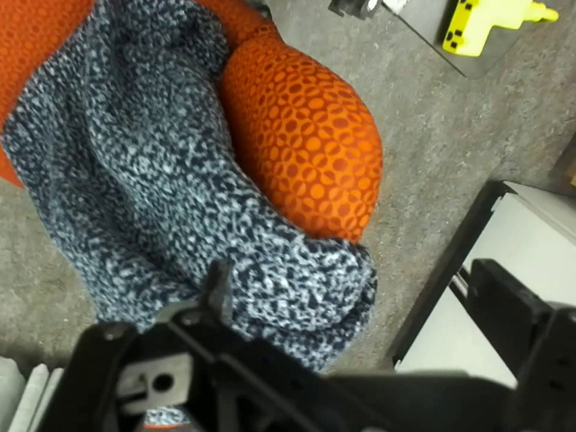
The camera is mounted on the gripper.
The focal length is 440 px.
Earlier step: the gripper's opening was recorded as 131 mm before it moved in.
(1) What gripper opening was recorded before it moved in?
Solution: 131 mm
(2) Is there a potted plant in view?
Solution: No, there isn't one.
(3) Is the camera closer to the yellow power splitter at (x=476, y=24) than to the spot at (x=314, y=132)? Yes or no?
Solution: no
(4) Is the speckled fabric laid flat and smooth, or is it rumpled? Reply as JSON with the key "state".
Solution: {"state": "rumpled"}
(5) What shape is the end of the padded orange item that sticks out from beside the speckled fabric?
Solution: It is rounded and bulging.
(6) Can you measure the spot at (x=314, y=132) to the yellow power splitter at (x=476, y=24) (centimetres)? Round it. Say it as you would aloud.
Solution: twenty-four centimetres
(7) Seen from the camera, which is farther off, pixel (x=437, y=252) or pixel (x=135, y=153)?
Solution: pixel (x=437, y=252)
